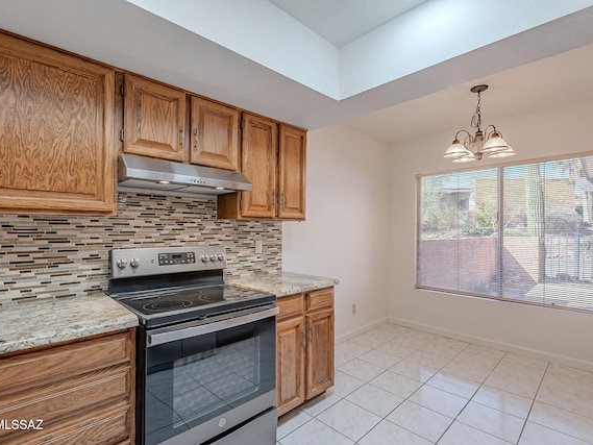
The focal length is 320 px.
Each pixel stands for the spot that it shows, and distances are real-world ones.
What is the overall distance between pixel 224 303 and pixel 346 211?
2.36 meters

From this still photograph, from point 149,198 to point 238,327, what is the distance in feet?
3.36

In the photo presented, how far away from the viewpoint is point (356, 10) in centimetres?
177

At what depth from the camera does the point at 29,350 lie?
1.12m

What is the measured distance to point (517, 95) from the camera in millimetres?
2897

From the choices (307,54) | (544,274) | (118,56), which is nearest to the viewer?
(118,56)

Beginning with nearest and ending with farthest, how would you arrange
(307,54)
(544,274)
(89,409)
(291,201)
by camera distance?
(89,409) < (307,54) < (291,201) < (544,274)

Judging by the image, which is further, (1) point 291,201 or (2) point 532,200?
(2) point 532,200

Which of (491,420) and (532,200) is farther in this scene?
(532,200)

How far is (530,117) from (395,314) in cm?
275

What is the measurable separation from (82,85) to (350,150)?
2.83m

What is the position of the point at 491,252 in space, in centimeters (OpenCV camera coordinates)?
(218, 34, 365)

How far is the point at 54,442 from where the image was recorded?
1171 mm

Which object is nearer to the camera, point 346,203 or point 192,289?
point 192,289

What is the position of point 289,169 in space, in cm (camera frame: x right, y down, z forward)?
(-6, -43, 256)

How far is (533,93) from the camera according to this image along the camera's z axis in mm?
2865

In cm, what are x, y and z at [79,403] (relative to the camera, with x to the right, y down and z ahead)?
(-86, 72, 123)

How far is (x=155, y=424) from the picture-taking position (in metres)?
1.39

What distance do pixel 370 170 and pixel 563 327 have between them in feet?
8.27

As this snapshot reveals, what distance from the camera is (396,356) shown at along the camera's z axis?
3249mm

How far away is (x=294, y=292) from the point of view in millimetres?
2116

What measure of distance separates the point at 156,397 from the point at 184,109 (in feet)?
5.10

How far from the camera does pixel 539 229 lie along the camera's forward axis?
3345 millimetres
